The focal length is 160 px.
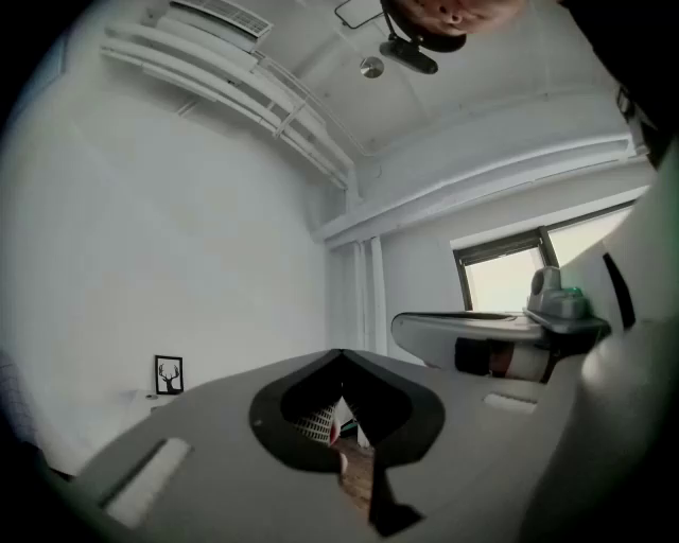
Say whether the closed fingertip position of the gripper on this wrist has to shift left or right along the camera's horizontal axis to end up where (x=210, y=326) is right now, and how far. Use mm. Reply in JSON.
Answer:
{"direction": "left", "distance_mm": 788}

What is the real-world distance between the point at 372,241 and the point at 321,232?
515 millimetres

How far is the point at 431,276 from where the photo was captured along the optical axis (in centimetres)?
132.6

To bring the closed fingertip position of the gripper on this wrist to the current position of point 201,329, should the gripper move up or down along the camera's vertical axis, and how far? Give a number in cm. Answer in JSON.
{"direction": "down", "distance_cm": 29.0}

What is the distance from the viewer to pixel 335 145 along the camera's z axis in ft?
4.525

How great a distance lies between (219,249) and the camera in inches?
36.41

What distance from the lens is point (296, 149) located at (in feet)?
4.384

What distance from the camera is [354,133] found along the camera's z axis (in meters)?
1.686

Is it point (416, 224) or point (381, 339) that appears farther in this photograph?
point (416, 224)

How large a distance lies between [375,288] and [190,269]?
139.7 centimetres

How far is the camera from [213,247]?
0.897 m

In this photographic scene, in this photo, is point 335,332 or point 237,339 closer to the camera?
point 237,339

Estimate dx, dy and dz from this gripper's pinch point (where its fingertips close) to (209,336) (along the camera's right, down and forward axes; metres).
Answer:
(-0.787, 0.341, 0.659)

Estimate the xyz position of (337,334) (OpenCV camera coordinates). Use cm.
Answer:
(-1.8, 67.7, 163.8)

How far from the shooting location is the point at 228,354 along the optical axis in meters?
0.825

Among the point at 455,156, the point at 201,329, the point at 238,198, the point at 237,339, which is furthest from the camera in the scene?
the point at 455,156

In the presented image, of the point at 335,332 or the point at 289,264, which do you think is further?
the point at 335,332

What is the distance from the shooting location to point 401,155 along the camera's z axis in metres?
1.594

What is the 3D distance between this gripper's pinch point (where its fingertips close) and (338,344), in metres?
1.675

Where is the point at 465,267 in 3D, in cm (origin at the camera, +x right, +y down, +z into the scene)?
(130.5, -3.4, 142.2)

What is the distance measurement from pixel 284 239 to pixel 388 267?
40.63 inches

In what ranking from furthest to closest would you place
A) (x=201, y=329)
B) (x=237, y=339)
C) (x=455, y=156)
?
(x=455, y=156)
(x=237, y=339)
(x=201, y=329)

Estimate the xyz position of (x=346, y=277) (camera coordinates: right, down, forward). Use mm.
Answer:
(81, 75, 1913)

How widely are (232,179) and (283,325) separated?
1252mm

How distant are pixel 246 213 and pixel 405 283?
1.502 meters

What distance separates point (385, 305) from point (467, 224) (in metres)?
1.086

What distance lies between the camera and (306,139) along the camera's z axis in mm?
1293
